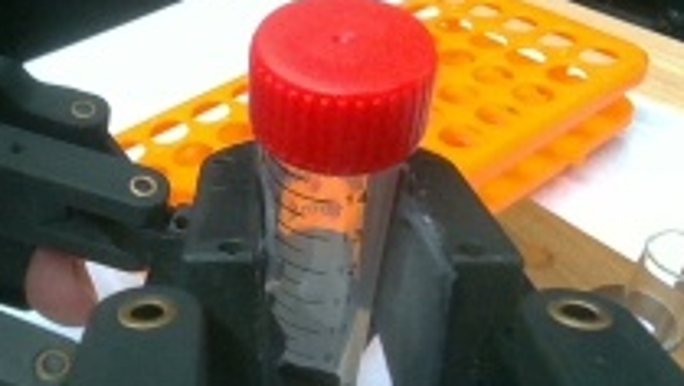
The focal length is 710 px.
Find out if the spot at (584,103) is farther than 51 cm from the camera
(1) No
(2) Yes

1

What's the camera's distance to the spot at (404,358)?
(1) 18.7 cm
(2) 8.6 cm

2

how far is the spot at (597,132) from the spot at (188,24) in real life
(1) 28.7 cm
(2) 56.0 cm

1

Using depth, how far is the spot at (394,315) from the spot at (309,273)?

1.3 cm

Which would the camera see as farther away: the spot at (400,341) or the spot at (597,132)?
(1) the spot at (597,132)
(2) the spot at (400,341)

1

